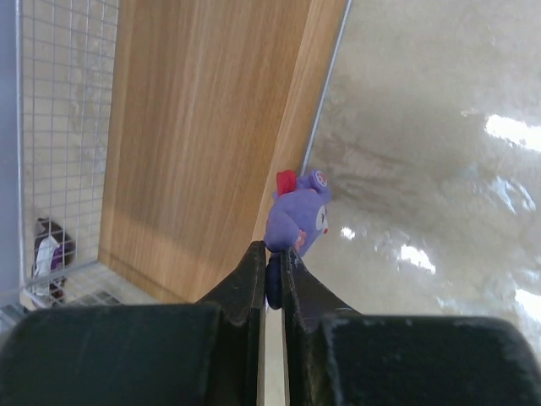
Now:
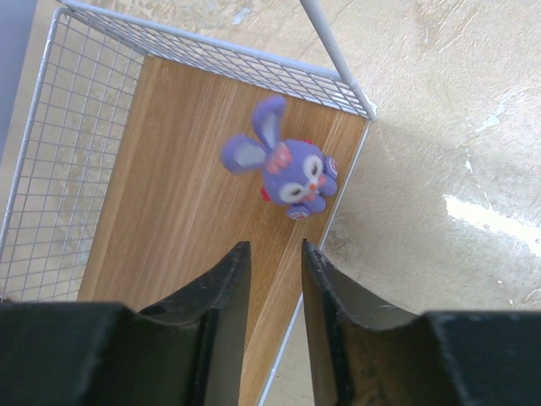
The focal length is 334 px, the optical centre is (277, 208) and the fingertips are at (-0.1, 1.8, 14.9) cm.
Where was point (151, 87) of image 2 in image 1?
out of view
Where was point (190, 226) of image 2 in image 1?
[191, 116]
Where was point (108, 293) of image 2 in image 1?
[127, 198]
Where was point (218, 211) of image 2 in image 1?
[215, 95]
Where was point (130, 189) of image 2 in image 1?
[132, 90]
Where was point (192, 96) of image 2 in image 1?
out of view
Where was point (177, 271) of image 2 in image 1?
[185, 162]
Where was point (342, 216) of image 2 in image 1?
[337, 82]
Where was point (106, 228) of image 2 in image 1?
[117, 134]
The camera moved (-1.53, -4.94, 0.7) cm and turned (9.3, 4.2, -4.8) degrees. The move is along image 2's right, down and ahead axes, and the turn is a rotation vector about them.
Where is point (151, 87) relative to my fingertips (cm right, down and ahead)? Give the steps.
Same point in image 1: out of view, so can't triangulate
Depth by eye ≈ 26.8 cm
Right of the camera = (x - centre x) × depth / focal length = (151 - 277) × 26.8 / 334 = -10.1 cm
Down from the camera = (y - centre y) × depth / focal length = (87 - 208) × 26.8 / 334 = -9.7 cm
Offset = (right, down, depth) - fingertips = (-10.1, -9.7, 26.8) - (-0.1, 1.8, 14.9) = (-10.0, -11.5, 11.9) cm
Between the fingers? no
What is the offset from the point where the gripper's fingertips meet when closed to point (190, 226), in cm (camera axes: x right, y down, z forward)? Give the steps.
Same point in image 1: (191, 116)
Lens distortion: small
Corrected for the turn = (191, 116) rotated by (-9.3, -4.2, 4.8) degrees = (173, 163)
Parallax in y = 163 - 226 = -63 px
Pixels from centre = 163 - 208 = -45 px
Depth = (focal length × move down - pixels from centre × move ahead) / parallax = (334 × (-4.94) - (-45) × 0.7) / (-63) = (-1649.96 - (-31.5)) / (-63) = -1618.46 / (-63) = 25.7 cm
Right of the camera = (x - centre x) × depth / focal length = (190 - 277) × 25.7 / 334 = -6.7 cm
Down from the camera = (y - centre y) × depth / focal length = (226 - 208) × 25.7 / 334 = 1.4 cm
Offset = (right, down, depth) - fingertips = (-6.7, 1.4, 25.7) - (-0.1, 1.8, 14.9) = (-6.6, -0.4, 10.8) cm
Between the fingers? no
